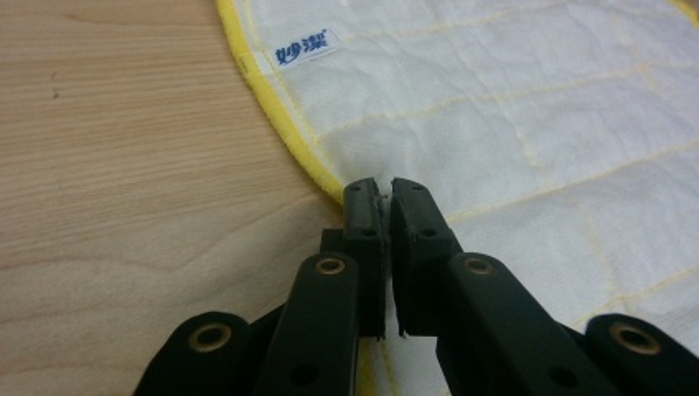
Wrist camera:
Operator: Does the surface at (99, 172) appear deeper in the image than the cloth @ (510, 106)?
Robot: no
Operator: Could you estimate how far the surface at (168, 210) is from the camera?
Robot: 4.2 inches
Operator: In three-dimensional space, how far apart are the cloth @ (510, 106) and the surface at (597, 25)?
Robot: 3.9 inches
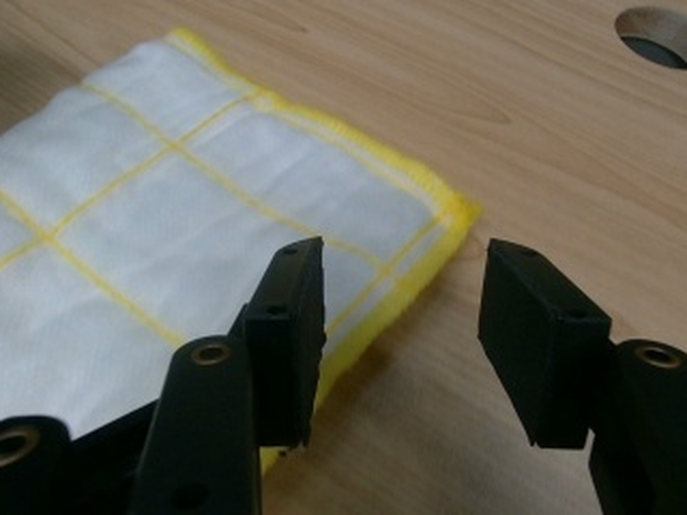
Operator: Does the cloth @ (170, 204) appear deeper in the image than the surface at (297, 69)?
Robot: no
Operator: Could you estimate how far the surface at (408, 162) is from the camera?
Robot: 6.4 inches
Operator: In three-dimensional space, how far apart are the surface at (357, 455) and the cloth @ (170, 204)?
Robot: 3.6 inches
